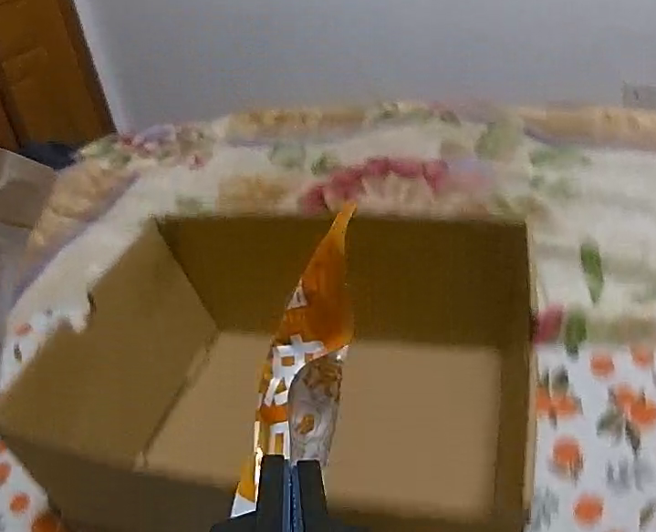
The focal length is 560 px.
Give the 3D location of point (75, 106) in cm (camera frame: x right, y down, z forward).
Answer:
(-89.2, -59.8, 182.5)

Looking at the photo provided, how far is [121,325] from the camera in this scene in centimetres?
41.3

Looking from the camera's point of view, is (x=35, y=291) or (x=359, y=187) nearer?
(x=35, y=291)

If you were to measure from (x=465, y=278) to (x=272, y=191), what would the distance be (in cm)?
46.8

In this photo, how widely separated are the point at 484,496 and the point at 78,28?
6.694 ft

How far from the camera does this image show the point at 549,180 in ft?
2.422

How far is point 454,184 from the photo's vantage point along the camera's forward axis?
77.2 cm

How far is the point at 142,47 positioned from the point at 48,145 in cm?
101.6

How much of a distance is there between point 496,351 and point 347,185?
424 mm

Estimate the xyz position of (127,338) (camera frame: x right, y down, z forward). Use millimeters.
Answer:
(-156, 55, 416)

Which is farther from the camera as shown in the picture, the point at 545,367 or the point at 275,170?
the point at 275,170

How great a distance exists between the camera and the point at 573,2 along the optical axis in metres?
1.417

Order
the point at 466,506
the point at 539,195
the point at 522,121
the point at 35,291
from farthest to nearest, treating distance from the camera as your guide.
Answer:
the point at 522,121 → the point at 539,195 → the point at 35,291 → the point at 466,506

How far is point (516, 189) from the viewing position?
2.402ft

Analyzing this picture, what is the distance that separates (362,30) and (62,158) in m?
1.055

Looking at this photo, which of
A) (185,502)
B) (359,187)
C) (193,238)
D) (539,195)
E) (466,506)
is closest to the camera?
(185,502)

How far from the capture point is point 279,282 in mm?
471

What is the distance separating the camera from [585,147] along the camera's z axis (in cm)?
79.8

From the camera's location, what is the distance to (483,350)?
0.448 m

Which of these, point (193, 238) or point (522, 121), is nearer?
point (193, 238)

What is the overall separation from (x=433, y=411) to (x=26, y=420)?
0.950ft

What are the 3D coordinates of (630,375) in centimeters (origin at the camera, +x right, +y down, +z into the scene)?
(24.6, 8.2, 40.0)

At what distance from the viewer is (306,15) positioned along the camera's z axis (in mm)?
1662
